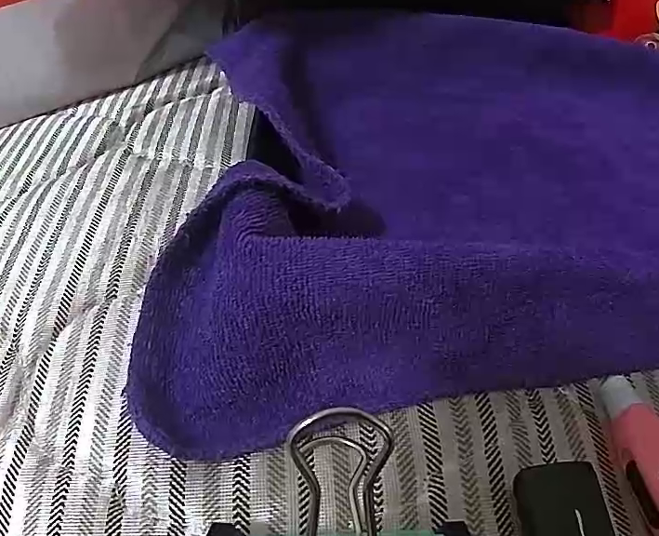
1. what is distance of the spot at (212, 369) to the camera
[inches] Round it.
About 5in from the camera.
2. How far is the spot at (453, 223) from the spot at (433, 26)? [inches] Round it.
6in or so.
3. What's the depth of the spot at (505, 355) in this frame? [inches] Round it.
I'd estimate 6in.
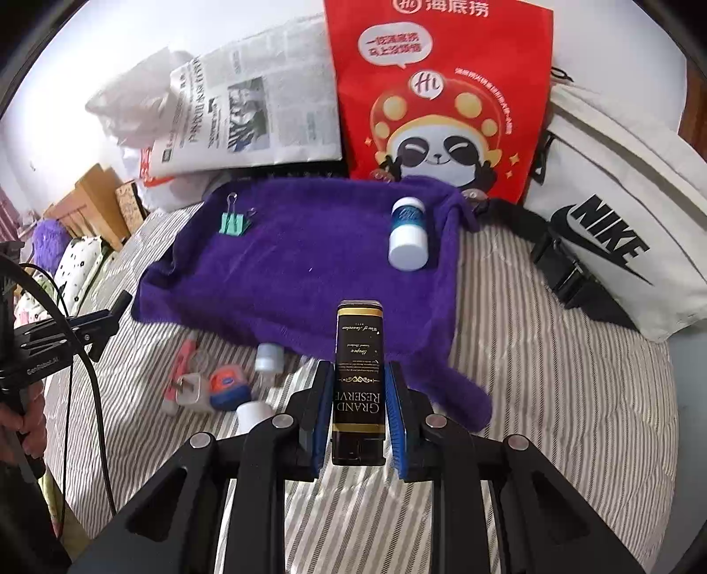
4. what is distance of the spot at (462, 177) to the camera
[inches] Round it.
About 11in from the camera.
5. How far is the spot at (368, 71) from the spot at (210, 256)? [inches] Round it.
11in or so.
6. What's the depth of the spot at (275, 470) in this frame? [inches] Round it.
I'd estimate 2in.
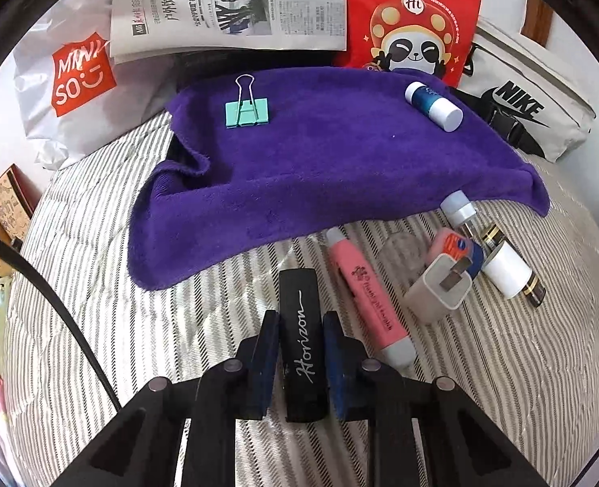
7. what is distance of the spot at (135, 253) to the camera
[inches] Round it.
About 5in from the camera.
8. How far is the spot at (220, 202) from the spot at (425, 282)? [inches] Round it.
4in or so.
9. What's the depth of the spot at (425, 282) in this frame? [inches] Round it.
I'd estimate 4in.
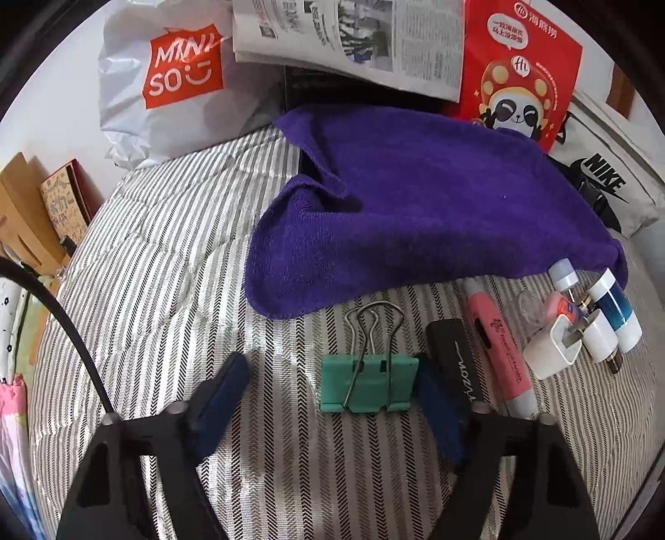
10. what is distance of the spot at (276, 304) to the camera
[inches] Round it.
About 5in from the camera.
11. How far is the spot at (276, 304) from the spot at (288, 490)? [inches] Round it.
4in or so.
12. What's the depth of the spot at (424, 156) in this frame? [inches] Round it.
I'd estimate 9in.
